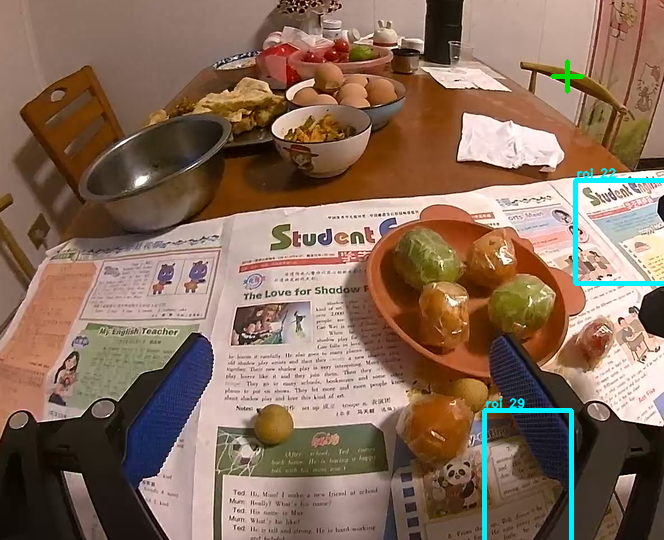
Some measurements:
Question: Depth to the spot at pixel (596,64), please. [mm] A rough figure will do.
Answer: 1120 mm

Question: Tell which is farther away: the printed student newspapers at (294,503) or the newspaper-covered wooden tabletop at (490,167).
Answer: The newspaper-covered wooden tabletop

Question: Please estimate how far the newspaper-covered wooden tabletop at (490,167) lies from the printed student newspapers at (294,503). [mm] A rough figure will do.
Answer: 405 mm

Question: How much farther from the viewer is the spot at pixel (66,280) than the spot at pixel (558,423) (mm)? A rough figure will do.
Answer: 229 mm

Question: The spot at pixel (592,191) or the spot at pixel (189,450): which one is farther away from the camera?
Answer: The spot at pixel (592,191)

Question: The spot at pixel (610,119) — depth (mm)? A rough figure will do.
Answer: 816 mm

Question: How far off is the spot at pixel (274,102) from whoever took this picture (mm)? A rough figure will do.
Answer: 506 mm

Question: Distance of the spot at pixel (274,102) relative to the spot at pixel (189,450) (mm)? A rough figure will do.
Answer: 501 mm

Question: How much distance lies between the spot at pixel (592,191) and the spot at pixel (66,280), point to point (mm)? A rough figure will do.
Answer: 623 mm

